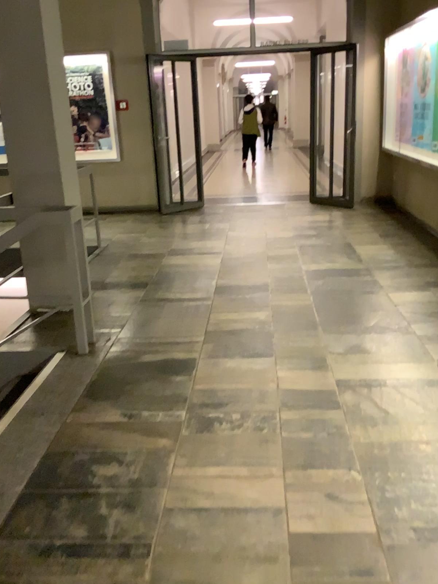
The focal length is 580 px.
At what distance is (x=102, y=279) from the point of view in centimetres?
491

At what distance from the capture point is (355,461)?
2.37 meters

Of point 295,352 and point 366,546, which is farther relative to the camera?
point 295,352

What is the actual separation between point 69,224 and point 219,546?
220 cm

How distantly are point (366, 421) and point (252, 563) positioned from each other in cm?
101

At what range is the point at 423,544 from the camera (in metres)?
1.92

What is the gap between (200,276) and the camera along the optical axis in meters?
4.92

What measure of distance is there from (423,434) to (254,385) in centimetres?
90

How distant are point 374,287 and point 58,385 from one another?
8.38ft

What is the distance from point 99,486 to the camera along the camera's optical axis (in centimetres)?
231

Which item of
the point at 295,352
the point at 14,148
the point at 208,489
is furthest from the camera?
the point at 14,148

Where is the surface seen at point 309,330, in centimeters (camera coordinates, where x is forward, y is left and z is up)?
(377, -59, -25)

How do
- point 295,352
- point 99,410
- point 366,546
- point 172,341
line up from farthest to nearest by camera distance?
point 172,341 > point 295,352 > point 99,410 > point 366,546

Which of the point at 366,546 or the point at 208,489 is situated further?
the point at 208,489

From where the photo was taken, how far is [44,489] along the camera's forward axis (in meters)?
2.31

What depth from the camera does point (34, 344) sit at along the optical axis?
3638mm

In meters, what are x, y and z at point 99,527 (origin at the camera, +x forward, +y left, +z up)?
(2.08, 0.42, -0.83)

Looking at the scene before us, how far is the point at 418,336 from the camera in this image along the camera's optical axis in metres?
3.60

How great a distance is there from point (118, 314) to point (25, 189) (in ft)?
3.62

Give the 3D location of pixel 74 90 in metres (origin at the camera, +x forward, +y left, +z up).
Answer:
(4.31, 1.09, 1.51)

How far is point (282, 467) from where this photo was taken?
236cm

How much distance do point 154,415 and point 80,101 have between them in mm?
2693

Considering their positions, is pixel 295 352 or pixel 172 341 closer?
pixel 295 352
